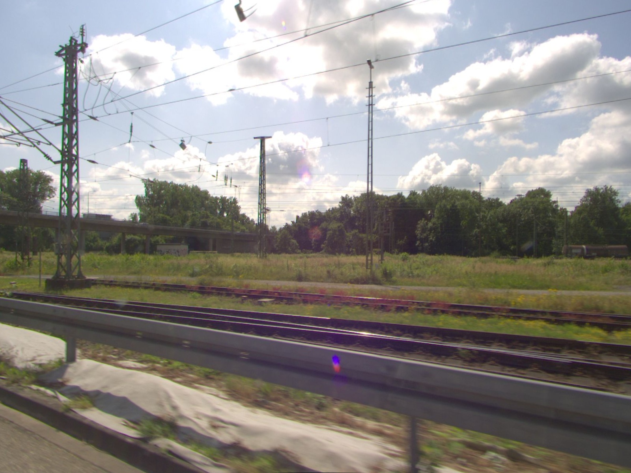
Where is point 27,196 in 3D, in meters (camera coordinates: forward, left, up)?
(33.43, 24.75, 3.32)

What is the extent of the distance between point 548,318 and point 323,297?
6.93 m

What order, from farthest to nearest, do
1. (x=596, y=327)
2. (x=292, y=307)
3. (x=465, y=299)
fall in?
(x=465, y=299) → (x=292, y=307) → (x=596, y=327)

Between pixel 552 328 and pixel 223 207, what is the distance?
95.7 feet

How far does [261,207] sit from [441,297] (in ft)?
102

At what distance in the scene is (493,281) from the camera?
815 inches

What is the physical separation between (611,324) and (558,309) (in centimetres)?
278

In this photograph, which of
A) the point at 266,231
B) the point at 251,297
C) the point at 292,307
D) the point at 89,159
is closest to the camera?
the point at 292,307

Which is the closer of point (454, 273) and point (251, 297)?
point (251, 297)

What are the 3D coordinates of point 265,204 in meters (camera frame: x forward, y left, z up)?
(43.80, 5.62, 3.48)

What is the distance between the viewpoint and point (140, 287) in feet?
56.9

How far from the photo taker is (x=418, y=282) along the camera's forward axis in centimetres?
2159

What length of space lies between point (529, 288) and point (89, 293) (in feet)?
67.0

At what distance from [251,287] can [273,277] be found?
6679mm

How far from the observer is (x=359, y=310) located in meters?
11.2

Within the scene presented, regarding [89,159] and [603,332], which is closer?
[603,332]

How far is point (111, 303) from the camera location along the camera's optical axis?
39.2 feet

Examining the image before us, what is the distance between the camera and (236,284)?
19.1 m

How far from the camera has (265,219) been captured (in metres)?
43.8

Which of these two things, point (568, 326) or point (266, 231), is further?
point (266, 231)

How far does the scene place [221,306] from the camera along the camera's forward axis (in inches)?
477

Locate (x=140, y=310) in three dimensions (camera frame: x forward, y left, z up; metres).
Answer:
(11.26, 5.10, -2.09)

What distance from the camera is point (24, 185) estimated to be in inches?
1325
